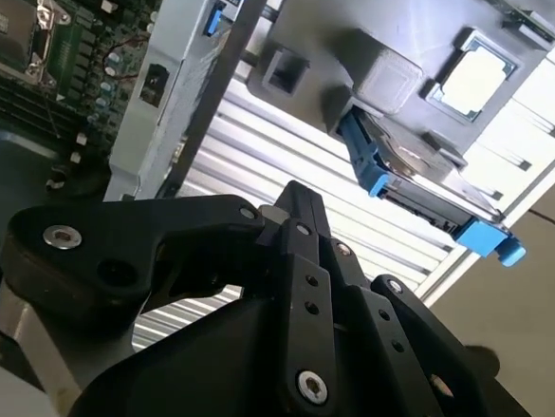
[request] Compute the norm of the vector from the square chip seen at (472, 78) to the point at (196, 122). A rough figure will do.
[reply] Looks like 10 inches.
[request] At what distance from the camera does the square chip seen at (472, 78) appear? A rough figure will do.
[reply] Its depth is about 12 inches.
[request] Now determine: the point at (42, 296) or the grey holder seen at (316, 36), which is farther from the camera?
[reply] The grey holder seen at (316, 36), I'd say.
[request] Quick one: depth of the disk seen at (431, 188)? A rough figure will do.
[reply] Roughly 9 inches.
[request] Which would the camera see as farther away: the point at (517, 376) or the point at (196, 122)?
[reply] The point at (517, 376) is more distant.
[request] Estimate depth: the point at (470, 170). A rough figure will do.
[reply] 15 inches.
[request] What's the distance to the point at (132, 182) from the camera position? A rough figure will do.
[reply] Roughly 9 inches.
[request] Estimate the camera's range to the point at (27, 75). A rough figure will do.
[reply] It's roughly 13 inches from the lens.
